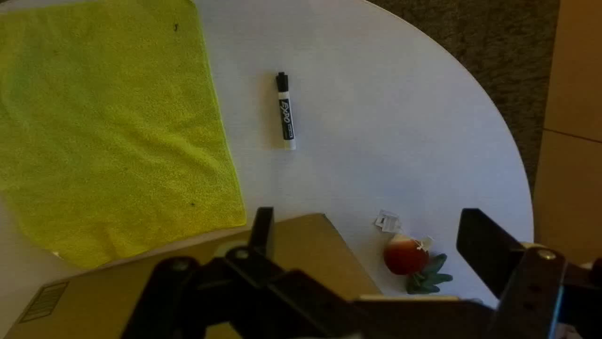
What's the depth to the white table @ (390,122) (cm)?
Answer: 60.1 centimeters, roughly.
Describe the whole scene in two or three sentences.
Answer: A white table with a curved edge holds a yellow-green cloth on the left and a black and white marker near the middle. A cardboard box is at the bottom left, and a small red round object sits beside a green plant-like item at the lower right. Black gripper fingers reach in from the bottom of the view.
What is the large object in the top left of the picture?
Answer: A yellow-green cloth
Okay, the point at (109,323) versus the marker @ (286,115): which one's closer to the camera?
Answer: The closer one is the point at (109,323).
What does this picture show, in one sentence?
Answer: A black gripper is held over a white table with a cloth, a marker, a cardboard box and a few small items on it.
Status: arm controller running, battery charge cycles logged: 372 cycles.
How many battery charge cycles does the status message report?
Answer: It reports 372 cycles.
